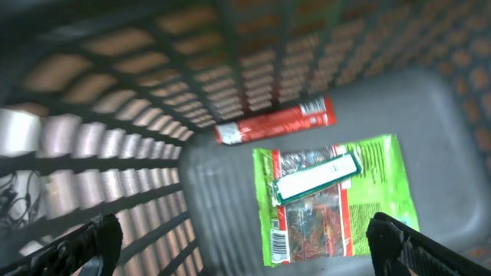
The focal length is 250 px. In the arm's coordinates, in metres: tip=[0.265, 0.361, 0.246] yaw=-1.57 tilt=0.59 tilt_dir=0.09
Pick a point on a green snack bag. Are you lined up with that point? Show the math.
Green snack bag: pixel (314, 227)
Going straight down, the gripper lands at: (255, 188)
Offset right in the image ≈ 0.071 m
Offset up in the image ≈ -0.043 m
Image right, in the arm's axes = (cos(yaw), sin(yaw)) = (cos(-1.57), sin(-1.57)) = (0.001, -1.000)
Image up, in the arm's axes = (-sin(yaw), cos(yaw)) = (1.000, 0.001)
Move = offset right × image right + offset up × image up = 0.071 × (0.001, -1.000) + (-0.043) × (1.000, 0.001) = (-0.043, -0.071) m
Target = tip + move = (0.265, 0.361) + (-0.043, -0.071) = (0.222, 0.290) m
Distance to move = √((-0.043)² + (-0.071)²) = 0.083 m
Lined up (within 0.02 m)? 0.083 ≥ 0.02, so no
